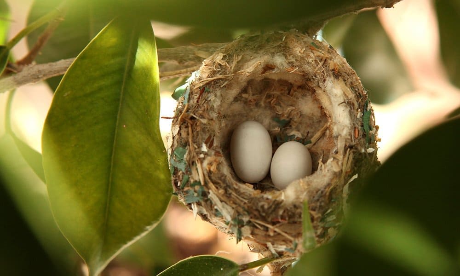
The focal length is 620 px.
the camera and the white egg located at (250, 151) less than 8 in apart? Yes.
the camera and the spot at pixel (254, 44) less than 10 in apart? Yes.
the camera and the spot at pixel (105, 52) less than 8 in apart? Yes.
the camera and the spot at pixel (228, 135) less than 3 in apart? No.
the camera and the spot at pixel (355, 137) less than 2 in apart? No.
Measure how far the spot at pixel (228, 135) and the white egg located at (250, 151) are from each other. 0.9 cm.
